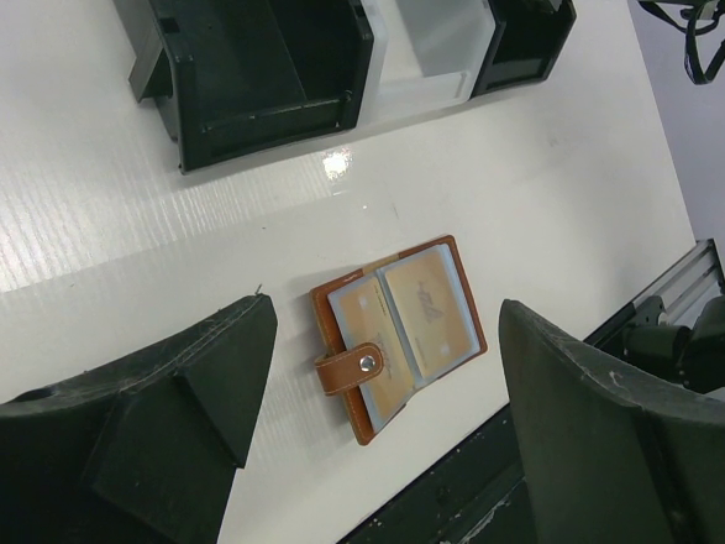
Horizontal direction the card holder seen at x=347, y=370 must be moved in the image to align with the gripper: right.
Best lateral move for the gripper to clear the brown cover seen at x=319, y=296: right.
